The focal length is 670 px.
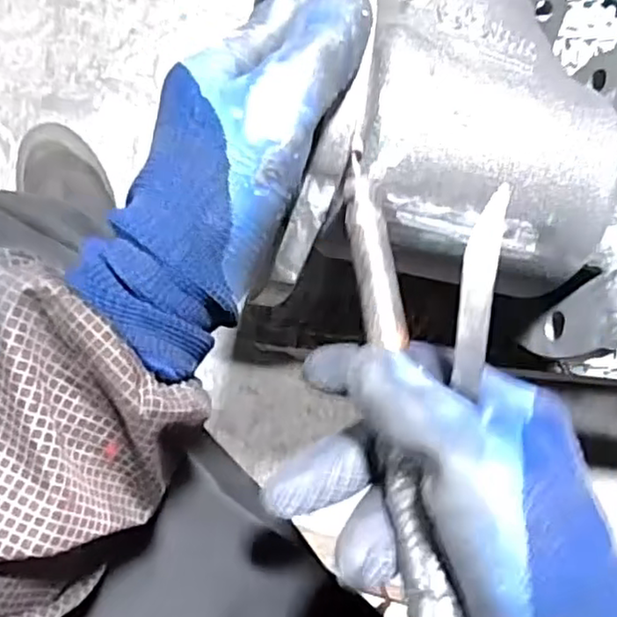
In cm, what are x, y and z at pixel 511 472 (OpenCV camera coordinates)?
(6.1, 4.9, 19.7)

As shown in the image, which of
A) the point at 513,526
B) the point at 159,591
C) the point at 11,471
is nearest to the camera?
the point at 513,526

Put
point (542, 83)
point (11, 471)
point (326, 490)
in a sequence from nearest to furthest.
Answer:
point (11, 471) → point (326, 490) → point (542, 83)

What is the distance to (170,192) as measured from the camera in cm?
22.8

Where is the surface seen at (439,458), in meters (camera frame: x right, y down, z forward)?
(0.040, 0.046, 0.203)

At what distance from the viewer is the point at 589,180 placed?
321mm

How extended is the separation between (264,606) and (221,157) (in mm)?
208

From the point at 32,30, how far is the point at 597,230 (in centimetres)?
67.6

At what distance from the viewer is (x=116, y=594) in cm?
28.3

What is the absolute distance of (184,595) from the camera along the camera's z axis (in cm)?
29.2

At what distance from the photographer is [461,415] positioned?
21.2 cm

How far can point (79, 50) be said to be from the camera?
76.1 centimetres

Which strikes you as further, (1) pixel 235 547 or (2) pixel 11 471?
(1) pixel 235 547

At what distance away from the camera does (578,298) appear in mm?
374

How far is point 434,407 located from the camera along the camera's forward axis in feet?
0.712

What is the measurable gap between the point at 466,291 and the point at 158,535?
17.5 cm

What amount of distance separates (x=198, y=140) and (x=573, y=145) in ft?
0.608

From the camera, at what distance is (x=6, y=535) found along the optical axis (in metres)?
0.207

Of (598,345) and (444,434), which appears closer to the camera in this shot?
(444,434)

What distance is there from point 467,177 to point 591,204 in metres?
0.070

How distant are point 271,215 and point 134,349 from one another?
0.064 meters

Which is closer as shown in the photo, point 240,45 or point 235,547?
point 240,45

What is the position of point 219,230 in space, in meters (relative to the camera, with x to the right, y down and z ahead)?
(-0.029, -0.025, 0.226)
